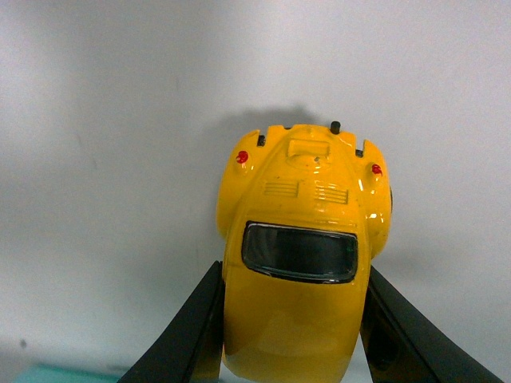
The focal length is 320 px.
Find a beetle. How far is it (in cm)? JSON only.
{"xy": [299, 240], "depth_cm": 7.1}
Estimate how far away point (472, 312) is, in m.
0.125
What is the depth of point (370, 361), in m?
0.084
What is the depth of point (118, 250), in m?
0.141
